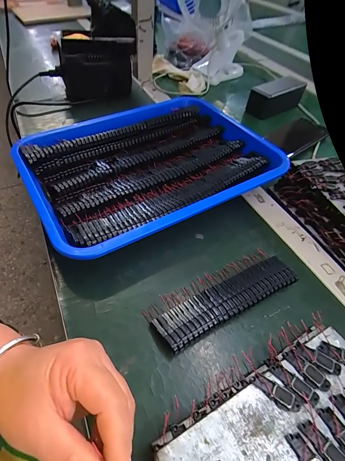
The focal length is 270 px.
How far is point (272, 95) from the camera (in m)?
0.558
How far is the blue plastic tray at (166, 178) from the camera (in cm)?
41.6
